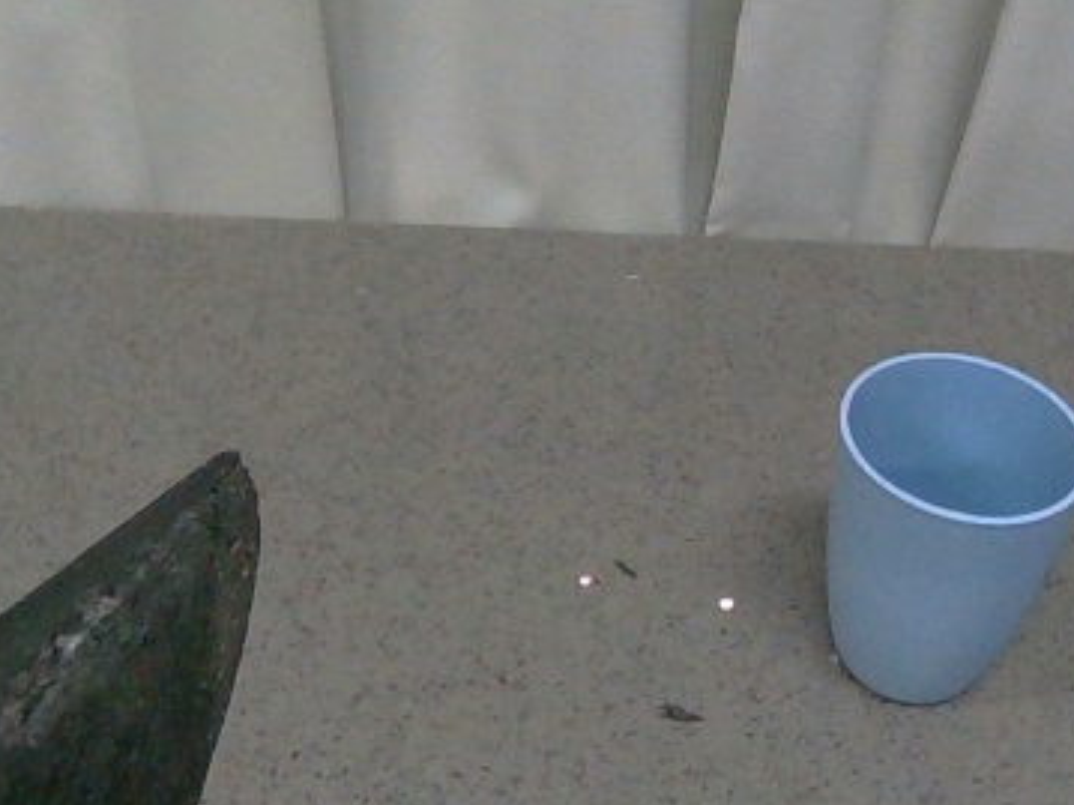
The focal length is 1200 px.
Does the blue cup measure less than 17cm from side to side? Yep
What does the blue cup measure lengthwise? 11.6cm
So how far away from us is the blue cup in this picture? 33.7cm
